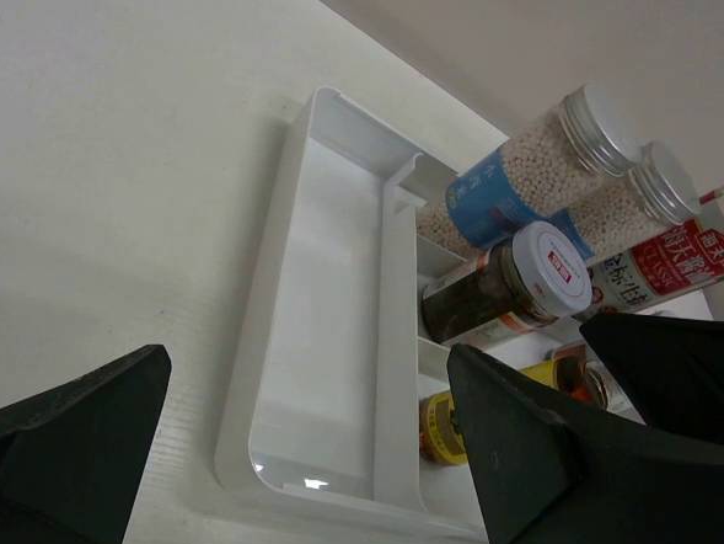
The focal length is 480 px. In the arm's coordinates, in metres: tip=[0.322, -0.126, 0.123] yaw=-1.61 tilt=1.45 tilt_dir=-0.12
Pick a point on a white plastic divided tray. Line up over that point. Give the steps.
White plastic divided tray: pixel (334, 369)
Spot straight below the gripper: (185, 436)
Offset right in the image ≈ 0.083 m
Offset up in the image ≈ 0.051 m
Image right, in the arm's axes = (cos(yaw), sin(yaw)) = (cos(-1.61), sin(-1.61)) = (-0.039, -0.999)
Image up, in the arm's axes = (-sin(yaw), cos(yaw)) = (0.999, -0.039)
Move = offset right × image right + offset up × image up = 0.083 × (-0.039, -0.999) + 0.051 × (0.999, -0.039) = (0.048, -0.085) m
Target = tip + move = (0.322, -0.126) + (0.048, -0.085) = (0.370, -0.211) m
Length of the move = √(0.048² + (-0.085)²) = 0.098 m
Lined up before moving (within 0.02 m)? 0.098 ≥ 0.02, so no
